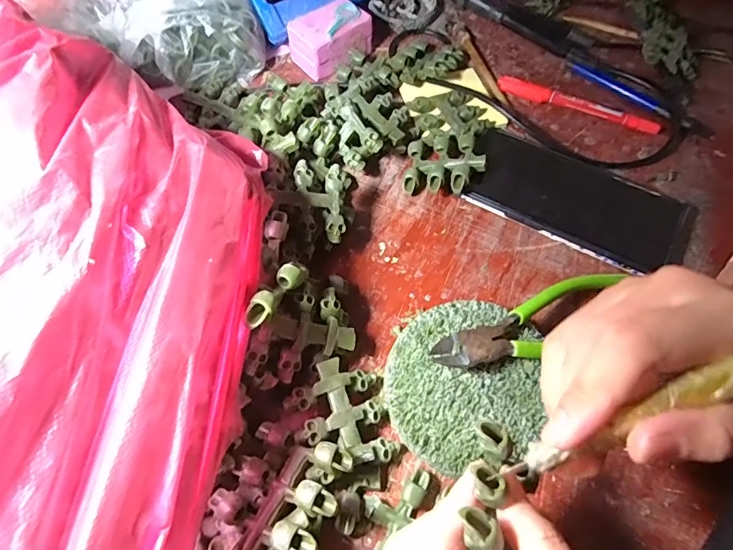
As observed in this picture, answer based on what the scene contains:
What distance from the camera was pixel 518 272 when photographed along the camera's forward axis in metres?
0.329

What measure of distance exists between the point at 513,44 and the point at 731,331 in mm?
382

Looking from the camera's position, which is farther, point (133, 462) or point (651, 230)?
point (651, 230)

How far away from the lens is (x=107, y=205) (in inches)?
7.78

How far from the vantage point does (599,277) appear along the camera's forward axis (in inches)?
12.07

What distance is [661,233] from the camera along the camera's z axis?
1.100 feet

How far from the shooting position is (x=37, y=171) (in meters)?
0.193

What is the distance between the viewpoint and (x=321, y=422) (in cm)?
25.3

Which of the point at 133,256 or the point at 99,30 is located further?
the point at 99,30

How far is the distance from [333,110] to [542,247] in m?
0.193

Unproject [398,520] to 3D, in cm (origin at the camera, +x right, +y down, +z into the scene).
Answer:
(1.8, 13.3, 24.7)

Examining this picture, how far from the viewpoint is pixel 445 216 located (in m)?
0.353

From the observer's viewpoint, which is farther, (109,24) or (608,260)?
(109,24)

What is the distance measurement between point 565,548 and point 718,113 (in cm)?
41.5

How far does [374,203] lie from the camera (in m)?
0.361

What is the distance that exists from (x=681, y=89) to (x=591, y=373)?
377 mm

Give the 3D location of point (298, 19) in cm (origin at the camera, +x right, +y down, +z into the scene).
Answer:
(-6.1, -23.0, 41.2)

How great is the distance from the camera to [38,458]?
0.158m

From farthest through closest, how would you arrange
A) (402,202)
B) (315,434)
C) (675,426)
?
(402,202), (315,434), (675,426)

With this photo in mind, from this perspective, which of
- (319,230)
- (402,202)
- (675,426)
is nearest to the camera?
(675,426)

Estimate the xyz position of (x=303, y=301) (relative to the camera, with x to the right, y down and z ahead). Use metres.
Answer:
(-0.037, 0.016, 0.266)

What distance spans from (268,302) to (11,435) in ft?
0.365

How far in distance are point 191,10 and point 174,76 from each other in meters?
0.053
